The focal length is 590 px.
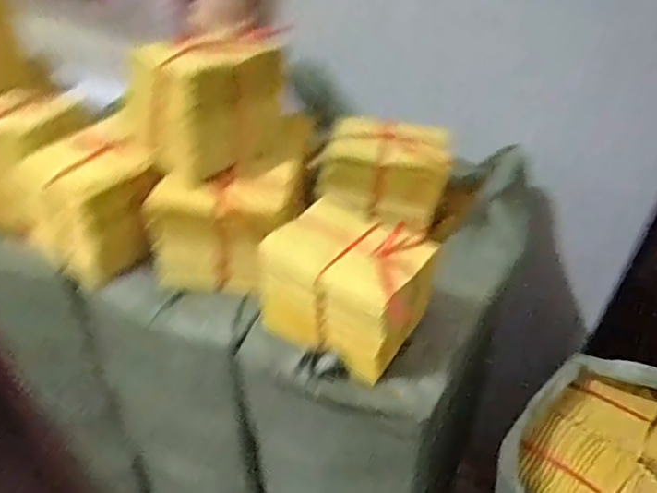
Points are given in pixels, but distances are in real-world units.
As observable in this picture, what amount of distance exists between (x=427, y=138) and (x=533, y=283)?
1.243 feet

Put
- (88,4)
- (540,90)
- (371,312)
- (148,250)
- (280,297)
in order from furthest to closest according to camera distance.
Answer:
(88,4) → (540,90) → (148,250) → (280,297) → (371,312)

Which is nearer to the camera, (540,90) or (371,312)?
(371,312)

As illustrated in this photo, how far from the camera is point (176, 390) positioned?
808 mm

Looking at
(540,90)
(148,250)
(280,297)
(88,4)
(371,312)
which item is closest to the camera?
(371,312)

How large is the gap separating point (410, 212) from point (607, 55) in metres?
0.318

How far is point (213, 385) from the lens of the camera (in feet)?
2.504

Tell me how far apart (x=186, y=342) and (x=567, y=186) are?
715 mm

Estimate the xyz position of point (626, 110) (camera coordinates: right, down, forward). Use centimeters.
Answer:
(39.1, -17.9, 75.5)

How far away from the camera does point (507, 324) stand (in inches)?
40.61

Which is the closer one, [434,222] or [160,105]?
[160,105]

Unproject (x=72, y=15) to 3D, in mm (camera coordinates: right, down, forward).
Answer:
(-599, -542, 1409)

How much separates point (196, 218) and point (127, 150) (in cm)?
14.0

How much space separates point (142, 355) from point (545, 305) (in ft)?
2.241

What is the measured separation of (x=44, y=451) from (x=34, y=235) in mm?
603

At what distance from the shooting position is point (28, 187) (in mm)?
775

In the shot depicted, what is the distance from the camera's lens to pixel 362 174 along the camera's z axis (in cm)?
78.2

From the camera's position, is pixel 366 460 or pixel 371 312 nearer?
pixel 371 312

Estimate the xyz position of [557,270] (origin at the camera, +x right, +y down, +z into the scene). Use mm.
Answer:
(411, 44, 1036)

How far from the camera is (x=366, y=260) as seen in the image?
60.6 centimetres

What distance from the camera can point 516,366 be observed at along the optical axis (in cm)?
105.5

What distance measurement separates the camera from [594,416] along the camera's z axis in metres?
0.755

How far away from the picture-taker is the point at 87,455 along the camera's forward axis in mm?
1103
